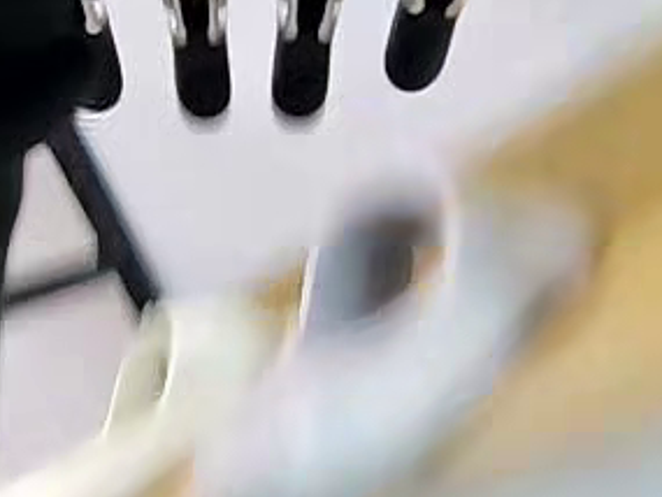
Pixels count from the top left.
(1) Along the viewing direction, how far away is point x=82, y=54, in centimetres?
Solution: 6.2 centimetres
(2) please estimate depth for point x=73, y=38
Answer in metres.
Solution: 0.059 metres
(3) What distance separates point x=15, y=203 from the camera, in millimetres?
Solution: 60 millimetres
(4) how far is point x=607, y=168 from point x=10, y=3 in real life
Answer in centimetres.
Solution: 38.3 centimetres
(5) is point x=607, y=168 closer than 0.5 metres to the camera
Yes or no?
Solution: yes
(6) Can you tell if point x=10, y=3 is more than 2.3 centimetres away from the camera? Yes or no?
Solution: yes
